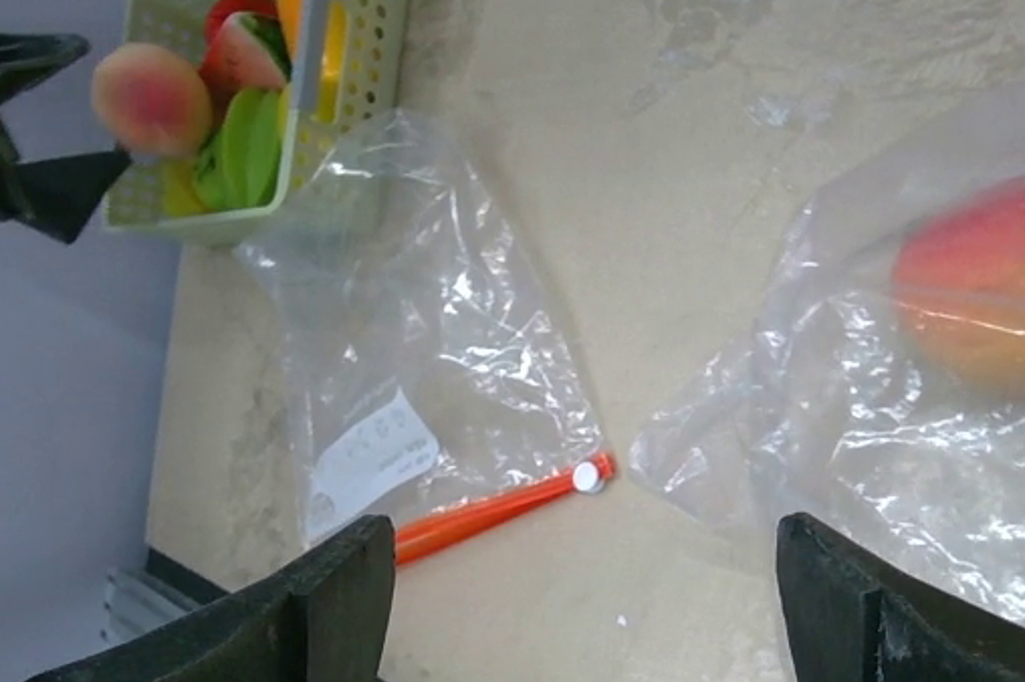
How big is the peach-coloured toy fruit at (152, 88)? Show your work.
Actual size ≈ 7.6 cm
Endpoints: (152, 45), (152, 154)
Apparent size = 154 - 45 = 109 px
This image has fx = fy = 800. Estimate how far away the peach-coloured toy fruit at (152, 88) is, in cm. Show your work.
Depth = focal length * actual size / apparent size = 800 * 7.6 / 109 = 55.8 cm
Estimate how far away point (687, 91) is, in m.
0.405
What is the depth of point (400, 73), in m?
0.557
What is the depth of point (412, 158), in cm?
51.5
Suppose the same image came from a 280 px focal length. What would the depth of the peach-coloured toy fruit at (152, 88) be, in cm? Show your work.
Depth = focal length * actual size / apparent size = 280 * 7.6 / 109 = 19.5 cm
